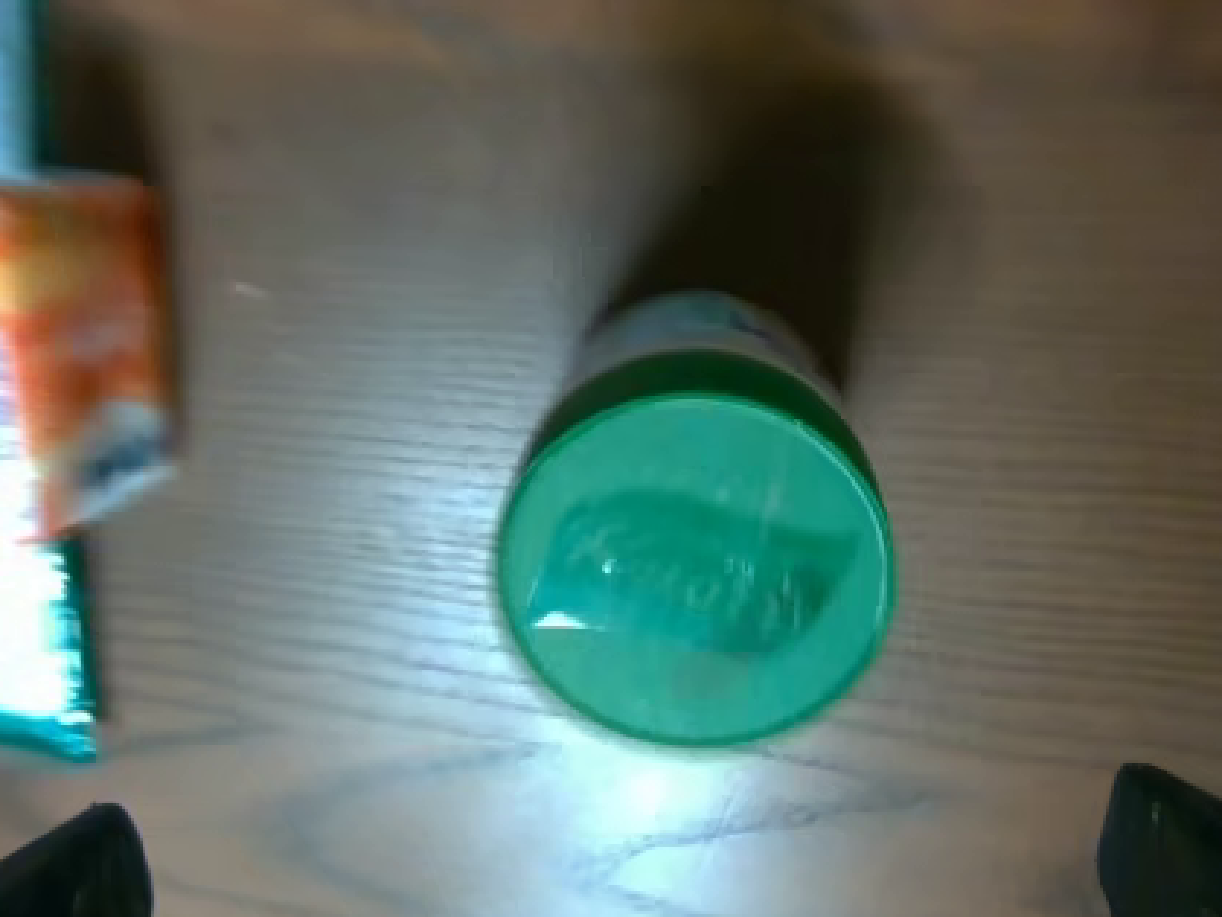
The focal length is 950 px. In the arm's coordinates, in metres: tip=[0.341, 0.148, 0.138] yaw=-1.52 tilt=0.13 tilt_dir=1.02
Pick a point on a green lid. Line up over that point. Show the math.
Green lid: pixel (696, 537)
Going straight down, the gripper lands at: (641, 599)
Offset right in the image ≈ 0.009 m
Offset up in the image ≈ 0.011 m
Image right, in the arm's axes = (cos(yaw), sin(yaw)) = (cos(-1.52), sin(-1.52)) = (0.051, -0.999)
Image up, in the arm's axes = (-sin(yaw), cos(yaw)) = (0.999, 0.051)
Move = offset right * image right + offset up * image up = 0.009 * (0.051, -0.999) + 0.011 * (0.999, 0.051) = (0.011, -0.008) m
Target = tip + move = (0.341, 0.148) + (0.011, -0.008) = (0.352, 0.140) m
Distance to move = sqrt(0.011^2 + (-0.008)^2) = 0.014 m
Lined up to begin with (within 0.02 m)? 0.014 < 0.02, so yes
